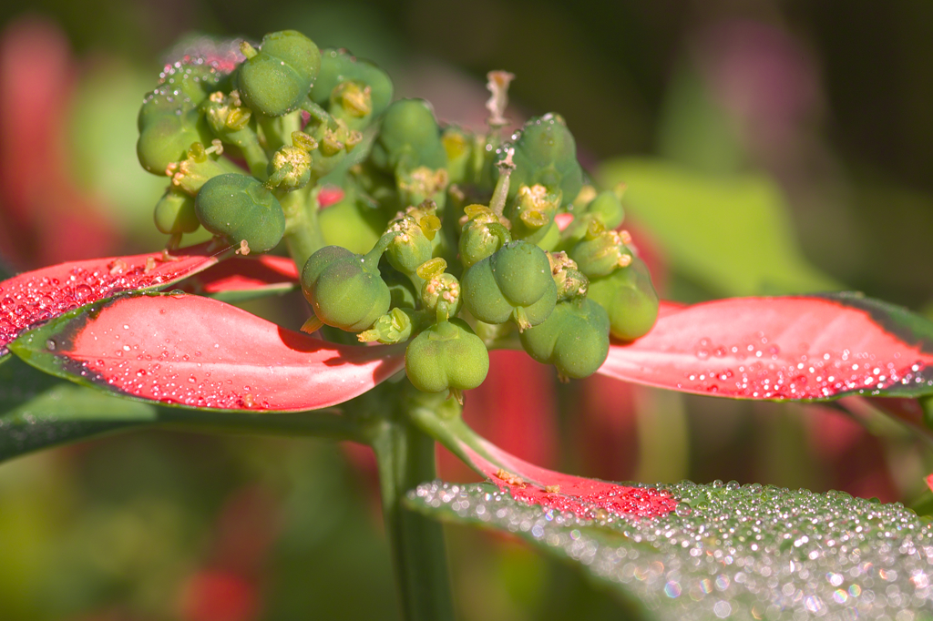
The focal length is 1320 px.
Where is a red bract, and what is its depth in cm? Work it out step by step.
Location: (203, 355)
Opposite edges: (13, 344), (396, 372)
Size in pixels = √((396 − 13)² + (372 − 344)²) = 384 px
True size ≈ 2.1 cm
Distance from the camera = focal length × true size ÷ size in pixels = 1320 × 2.1 ÷ 384 = 7.2 cm
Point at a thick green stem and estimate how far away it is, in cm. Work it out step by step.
Location: (412, 526)
Opposite edges: (394, 422), (430, 619)
Size in pixels = √((430 − 394)² + (619 − 422)²) = 200 px
True size ≈ 1.3 cm
Distance from the camera = focal length × true size ÷ size in pixels = 1320 × 1.3 ÷ 200 = 8.6 cm
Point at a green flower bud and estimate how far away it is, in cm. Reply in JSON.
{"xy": [546, 157], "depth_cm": 8.1}
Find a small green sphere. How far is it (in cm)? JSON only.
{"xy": [511, 286], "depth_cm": 7.2}
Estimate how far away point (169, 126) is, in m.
0.079
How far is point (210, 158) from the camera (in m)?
0.079
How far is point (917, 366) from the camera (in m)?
0.083
